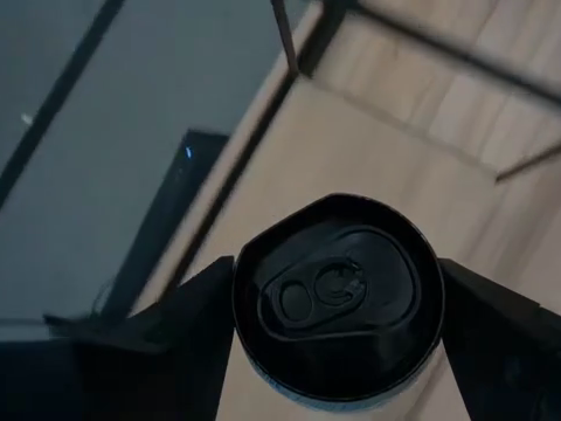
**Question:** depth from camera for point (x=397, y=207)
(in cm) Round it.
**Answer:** 32 centimetres

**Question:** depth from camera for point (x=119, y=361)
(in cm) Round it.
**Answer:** 5 centimetres

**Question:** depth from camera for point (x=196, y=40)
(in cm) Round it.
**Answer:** 136 centimetres

